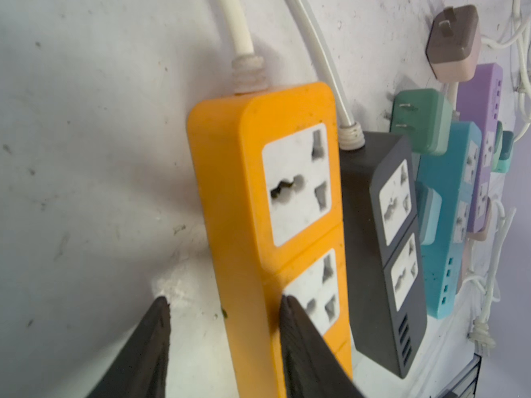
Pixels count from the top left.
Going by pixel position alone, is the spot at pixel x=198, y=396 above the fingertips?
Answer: nope
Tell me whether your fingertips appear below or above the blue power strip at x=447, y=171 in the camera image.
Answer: below
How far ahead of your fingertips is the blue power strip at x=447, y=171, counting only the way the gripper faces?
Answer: 0.138 meters
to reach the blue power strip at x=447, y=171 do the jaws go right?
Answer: yep
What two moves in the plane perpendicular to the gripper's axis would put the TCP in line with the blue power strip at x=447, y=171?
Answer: 0.189 meters to the right and 0.025 meters down
